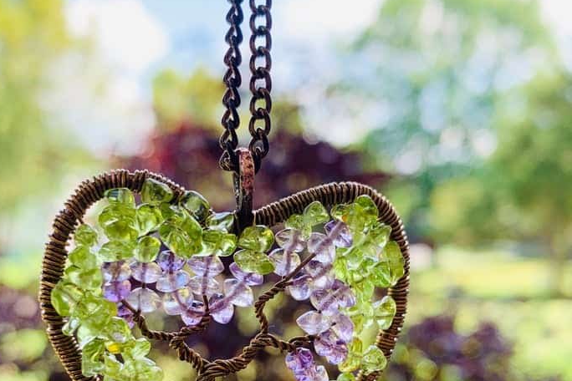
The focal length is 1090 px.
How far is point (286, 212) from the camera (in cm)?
14.0
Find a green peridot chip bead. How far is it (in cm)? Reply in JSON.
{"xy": [394, 261], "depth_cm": 14.2}
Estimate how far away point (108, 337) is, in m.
0.14
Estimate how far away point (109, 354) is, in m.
0.14
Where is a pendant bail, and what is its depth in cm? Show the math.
Pixel: (244, 189)
Edges: (240, 233), (244, 148)
Apparent size = sqrt((244 - 240)^2 + (233 - 148)^2) = 85 px
Physical size: about 1.1 cm
Depth = focal length * physical size / apparent size = 1090 * 1.1 / 85 = 14.1 cm
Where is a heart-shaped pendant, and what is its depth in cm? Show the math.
Pixel: (208, 285)
Edges: (43, 280), (396, 337)
Apparent size = sqrt((396 - 43)^2 + (337 - 280)^2) = 358 px
Physical size: about 4.6 cm
Depth = focal length * physical size / apparent size = 1090 * 4.6 / 358 = 14.0 cm
